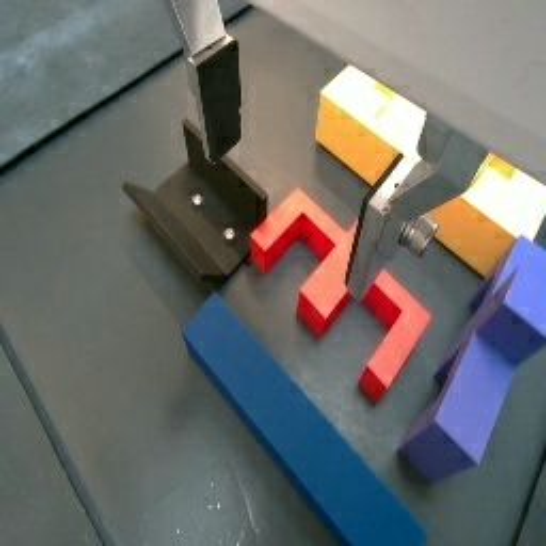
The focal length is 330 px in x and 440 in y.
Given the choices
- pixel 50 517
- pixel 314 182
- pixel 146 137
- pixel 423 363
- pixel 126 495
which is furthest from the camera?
pixel 146 137

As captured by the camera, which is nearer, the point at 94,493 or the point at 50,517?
the point at 50,517

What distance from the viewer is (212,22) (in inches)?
6.10

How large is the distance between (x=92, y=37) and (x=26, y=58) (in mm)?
77

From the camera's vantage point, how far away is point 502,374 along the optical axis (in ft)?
0.732

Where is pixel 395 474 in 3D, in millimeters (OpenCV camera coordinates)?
(101, 118, 258)

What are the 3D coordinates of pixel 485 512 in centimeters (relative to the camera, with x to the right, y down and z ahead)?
(16.4, 13.6, 24.8)

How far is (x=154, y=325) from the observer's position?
307 mm

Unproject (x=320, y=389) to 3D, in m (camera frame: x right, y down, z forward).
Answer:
(0.046, 0.075, 0.285)

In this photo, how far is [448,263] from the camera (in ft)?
1.114

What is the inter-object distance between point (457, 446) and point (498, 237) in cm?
16.9

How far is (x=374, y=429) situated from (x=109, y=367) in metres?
0.229

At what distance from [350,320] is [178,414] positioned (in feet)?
0.544

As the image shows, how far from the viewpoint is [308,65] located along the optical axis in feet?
1.569

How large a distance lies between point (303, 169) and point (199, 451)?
25.5cm

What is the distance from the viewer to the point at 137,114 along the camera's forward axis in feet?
1.407

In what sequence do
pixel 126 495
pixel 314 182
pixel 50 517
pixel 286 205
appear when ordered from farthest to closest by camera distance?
pixel 314 182, pixel 286 205, pixel 126 495, pixel 50 517

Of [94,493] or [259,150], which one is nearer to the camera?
[94,493]

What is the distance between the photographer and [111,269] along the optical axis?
0.331m

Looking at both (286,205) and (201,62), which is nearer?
(201,62)

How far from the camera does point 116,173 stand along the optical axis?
0.385 meters

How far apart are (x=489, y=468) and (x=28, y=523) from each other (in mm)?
334

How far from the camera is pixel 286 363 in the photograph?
0.964ft
